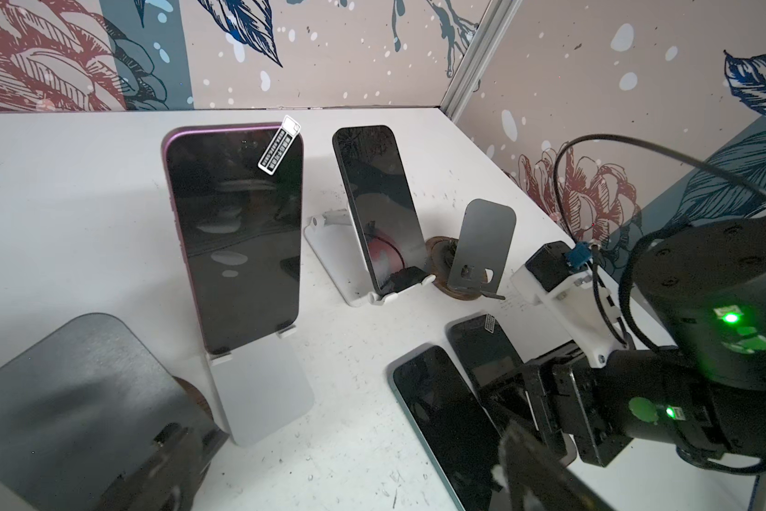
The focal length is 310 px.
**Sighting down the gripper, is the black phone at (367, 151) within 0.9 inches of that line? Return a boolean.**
False

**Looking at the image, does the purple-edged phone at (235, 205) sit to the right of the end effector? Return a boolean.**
False

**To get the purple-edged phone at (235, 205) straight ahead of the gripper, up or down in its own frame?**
up

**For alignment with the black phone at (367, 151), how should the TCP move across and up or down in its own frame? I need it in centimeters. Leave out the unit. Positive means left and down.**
(-2.1, -4.4)

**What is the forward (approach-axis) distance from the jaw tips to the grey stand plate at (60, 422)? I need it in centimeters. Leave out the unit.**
3.7

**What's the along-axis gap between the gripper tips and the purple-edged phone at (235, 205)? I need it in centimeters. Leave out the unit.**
10.5

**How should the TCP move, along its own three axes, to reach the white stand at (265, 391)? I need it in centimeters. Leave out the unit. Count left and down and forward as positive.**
(6.4, 11.1, 11.8)

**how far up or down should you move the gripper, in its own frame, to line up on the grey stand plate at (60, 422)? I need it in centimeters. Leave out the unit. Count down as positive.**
3.9

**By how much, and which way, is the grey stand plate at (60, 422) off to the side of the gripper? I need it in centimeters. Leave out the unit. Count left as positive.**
13.2

